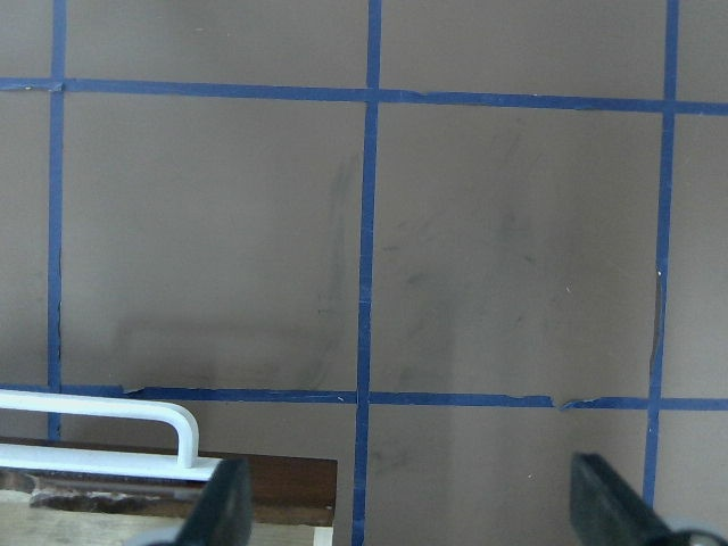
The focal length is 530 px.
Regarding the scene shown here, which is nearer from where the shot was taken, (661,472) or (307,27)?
(307,27)

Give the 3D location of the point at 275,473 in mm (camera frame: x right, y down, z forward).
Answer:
(-49, 109, 290)

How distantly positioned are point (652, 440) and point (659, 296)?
0.120 metres

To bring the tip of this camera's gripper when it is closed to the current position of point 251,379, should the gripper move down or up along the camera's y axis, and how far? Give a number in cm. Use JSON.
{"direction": "down", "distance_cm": 2.5}

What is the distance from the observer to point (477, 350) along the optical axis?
16.79 inches

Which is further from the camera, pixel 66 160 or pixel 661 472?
pixel 661 472

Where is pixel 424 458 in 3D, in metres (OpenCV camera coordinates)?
(0.048, 0.150, 0.430)

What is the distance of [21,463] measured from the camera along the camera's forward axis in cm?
25.9

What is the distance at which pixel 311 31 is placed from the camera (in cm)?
40.8

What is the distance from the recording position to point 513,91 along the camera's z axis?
0.416 m

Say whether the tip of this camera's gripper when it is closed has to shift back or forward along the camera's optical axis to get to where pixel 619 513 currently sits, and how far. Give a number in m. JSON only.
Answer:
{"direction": "back", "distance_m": 0.044}

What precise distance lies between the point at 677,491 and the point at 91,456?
444mm

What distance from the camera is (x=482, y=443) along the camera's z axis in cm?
43.1

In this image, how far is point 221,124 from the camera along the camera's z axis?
0.410 metres

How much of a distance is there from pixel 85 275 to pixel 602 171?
1.367 ft

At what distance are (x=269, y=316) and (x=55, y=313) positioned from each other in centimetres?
16.7

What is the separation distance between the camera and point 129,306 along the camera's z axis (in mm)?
415

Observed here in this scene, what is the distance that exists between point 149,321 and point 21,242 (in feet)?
0.380

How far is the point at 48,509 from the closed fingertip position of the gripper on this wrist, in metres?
0.182

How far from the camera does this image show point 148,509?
9.57 inches

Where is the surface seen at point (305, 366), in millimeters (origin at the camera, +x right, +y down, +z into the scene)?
(-48, 73, 422)

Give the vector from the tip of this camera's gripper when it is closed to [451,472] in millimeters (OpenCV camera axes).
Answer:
(58, 104, 271)

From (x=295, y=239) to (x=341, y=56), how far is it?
0.482 feet

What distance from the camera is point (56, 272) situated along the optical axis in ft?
1.351
